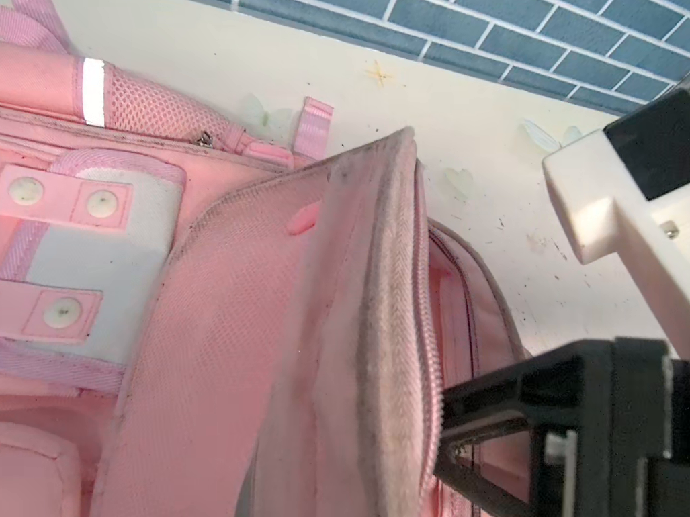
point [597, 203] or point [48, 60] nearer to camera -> point [597, 203]
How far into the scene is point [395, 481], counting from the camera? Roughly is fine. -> 0.08 meters
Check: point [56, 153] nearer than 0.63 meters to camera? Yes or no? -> yes
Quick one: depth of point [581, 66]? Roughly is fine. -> 0.61 meters
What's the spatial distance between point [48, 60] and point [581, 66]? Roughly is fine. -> 0.61 meters
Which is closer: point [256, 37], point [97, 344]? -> point [97, 344]
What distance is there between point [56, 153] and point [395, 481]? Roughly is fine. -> 0.29 meters
